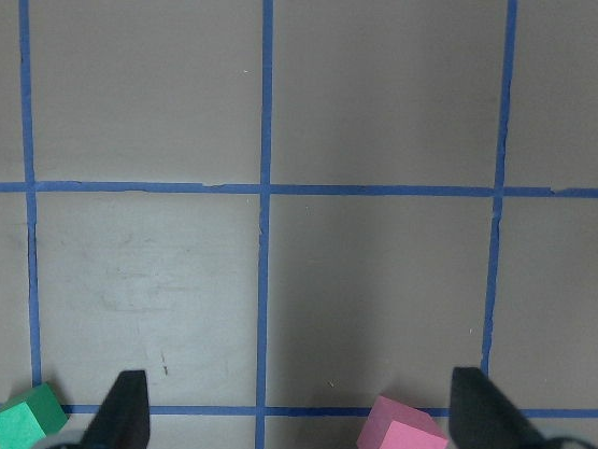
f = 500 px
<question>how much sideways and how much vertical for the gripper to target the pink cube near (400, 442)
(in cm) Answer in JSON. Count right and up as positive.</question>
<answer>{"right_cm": 11.3, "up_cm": -20.0}</answer>
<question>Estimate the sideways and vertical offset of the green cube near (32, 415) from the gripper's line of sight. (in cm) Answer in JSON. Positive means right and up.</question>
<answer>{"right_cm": -23.9, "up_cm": -17.7}</answer>
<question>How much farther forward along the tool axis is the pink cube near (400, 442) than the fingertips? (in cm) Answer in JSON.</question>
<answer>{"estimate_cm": 28.7}</answer>
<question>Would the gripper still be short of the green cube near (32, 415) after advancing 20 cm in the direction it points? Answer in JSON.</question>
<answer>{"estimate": true}</answer>
